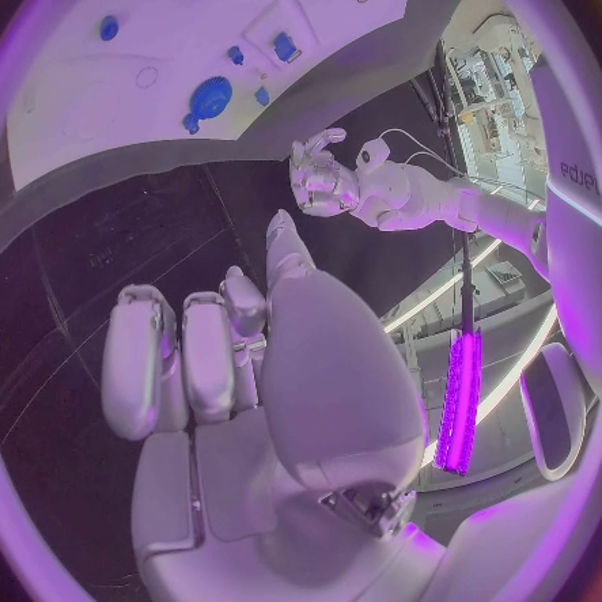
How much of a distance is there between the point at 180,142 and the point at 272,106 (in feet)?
0.65

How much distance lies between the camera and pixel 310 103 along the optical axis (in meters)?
0.36

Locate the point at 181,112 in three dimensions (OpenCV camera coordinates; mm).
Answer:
(-160, -206, 163)

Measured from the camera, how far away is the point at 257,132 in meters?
0.37

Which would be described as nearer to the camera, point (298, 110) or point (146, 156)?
point (146, 156)

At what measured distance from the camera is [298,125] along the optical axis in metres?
0.46

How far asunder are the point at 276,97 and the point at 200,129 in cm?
15.7

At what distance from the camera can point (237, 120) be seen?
271 mm

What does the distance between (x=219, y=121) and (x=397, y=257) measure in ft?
4.16

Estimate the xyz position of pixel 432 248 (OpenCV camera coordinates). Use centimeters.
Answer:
(102.3, -31.9, 119.0)

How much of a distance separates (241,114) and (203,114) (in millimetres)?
116

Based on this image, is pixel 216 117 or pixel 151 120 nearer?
pixel 151 120

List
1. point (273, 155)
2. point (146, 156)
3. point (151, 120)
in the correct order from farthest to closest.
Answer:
point (273, 155) > point (146, 156) > point (151, 120)

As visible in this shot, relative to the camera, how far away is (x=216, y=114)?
193 millimetres

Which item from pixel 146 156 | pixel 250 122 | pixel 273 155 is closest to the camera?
pixel 146 156

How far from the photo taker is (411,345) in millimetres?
2578

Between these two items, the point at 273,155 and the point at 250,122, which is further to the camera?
the point at 273,155

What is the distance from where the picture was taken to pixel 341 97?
1.276 ft

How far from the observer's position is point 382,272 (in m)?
1.23

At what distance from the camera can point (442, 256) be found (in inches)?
48.40

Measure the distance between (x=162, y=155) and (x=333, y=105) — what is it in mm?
481

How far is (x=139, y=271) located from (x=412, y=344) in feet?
10.50

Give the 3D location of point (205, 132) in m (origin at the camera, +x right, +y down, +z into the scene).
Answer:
(-0.167, -0.241, 0.245)
